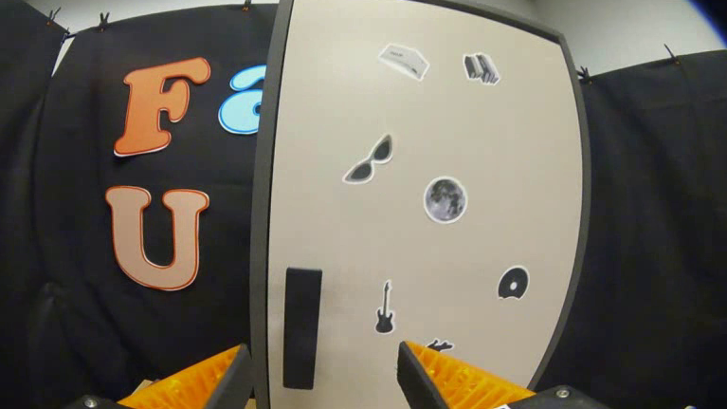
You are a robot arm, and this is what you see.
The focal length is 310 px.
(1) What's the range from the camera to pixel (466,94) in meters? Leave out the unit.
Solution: 0.27
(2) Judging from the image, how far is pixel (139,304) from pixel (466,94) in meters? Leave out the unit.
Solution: 0.88
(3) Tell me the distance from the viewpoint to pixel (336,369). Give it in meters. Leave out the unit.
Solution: 0.26
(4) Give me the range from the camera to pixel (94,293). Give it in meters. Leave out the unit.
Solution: 0.60
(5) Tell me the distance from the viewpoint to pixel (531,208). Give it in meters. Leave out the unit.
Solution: 0.28
